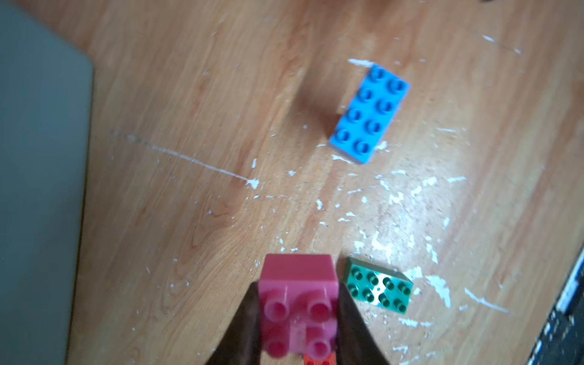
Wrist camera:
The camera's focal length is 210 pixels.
What distance separates the green brick at column 378, row 285 from the pink brick at column 299, row 282? Round it. Answer in a sentence.
Answer: Taking depth into account, the green brick at column 378, row 285 and the pink brick at column 299, row 282 are 6 inches apart.
